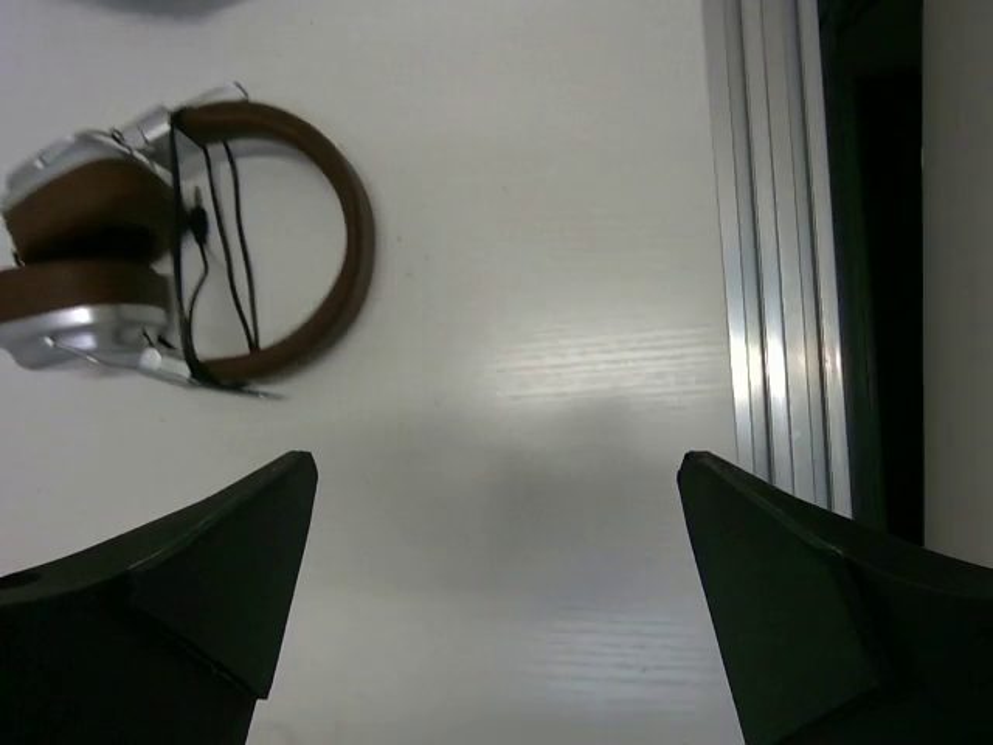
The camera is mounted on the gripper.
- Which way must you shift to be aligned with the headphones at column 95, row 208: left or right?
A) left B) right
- A
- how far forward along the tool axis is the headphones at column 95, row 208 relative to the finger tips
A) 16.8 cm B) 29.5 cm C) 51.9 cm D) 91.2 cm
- A
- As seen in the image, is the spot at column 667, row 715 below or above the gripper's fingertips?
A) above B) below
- B
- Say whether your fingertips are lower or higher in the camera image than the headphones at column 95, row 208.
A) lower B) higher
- A
